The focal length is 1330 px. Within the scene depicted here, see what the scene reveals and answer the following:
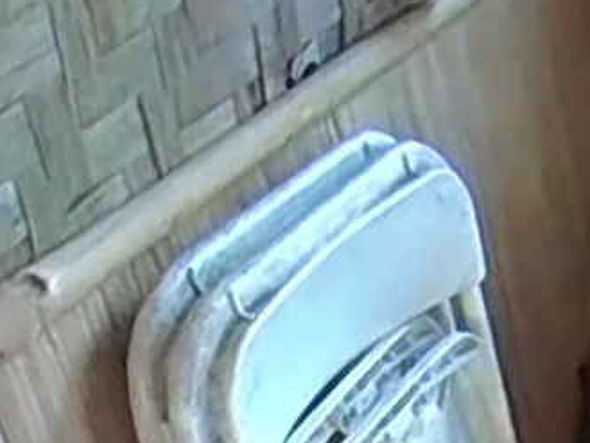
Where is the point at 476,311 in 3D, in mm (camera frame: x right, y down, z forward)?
(170, 85, 1262)

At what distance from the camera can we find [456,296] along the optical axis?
1254mm

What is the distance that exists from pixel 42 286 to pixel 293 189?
261 mm

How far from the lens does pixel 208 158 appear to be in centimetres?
108.6

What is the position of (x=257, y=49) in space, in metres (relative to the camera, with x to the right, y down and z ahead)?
(-0.033, -0.147, 1.152)

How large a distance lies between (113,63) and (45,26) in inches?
3.27

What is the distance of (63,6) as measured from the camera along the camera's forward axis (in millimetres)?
918

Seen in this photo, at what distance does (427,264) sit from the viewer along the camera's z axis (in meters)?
1.196

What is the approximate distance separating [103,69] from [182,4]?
0.370 ft

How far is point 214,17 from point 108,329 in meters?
0.287

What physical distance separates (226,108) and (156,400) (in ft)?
1.011

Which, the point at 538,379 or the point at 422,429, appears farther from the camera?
the point at 538,379

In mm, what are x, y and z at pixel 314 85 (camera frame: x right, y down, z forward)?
(17, -124, 1228)

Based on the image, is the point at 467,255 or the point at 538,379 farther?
the point at 538,379

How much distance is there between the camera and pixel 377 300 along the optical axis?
1156 mm

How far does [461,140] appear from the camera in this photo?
1.543 meters

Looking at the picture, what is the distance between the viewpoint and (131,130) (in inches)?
39.19

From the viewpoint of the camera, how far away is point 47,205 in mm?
901

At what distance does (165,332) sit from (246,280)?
69mm

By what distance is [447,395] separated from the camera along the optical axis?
1.167 meters

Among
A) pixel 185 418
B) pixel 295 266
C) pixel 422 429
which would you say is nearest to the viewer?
pixel 185 418

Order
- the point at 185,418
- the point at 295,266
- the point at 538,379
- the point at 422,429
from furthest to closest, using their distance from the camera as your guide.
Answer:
the point at 538,379 > the point at 422,429 > the point at 295,266 > the point at 185,418

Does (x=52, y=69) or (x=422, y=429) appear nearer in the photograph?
(x=52, y=69)
